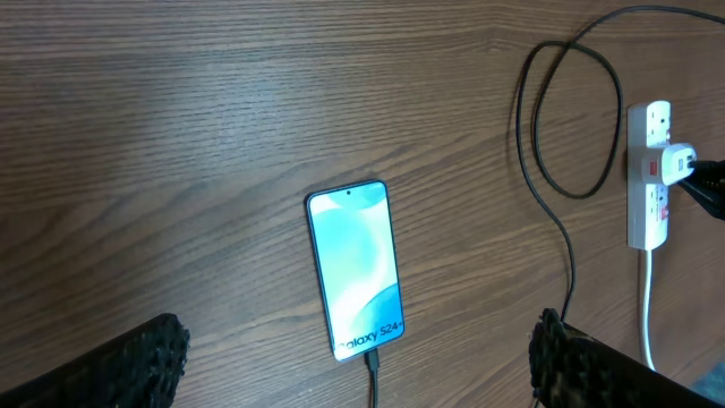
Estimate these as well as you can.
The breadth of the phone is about 7.3cm.
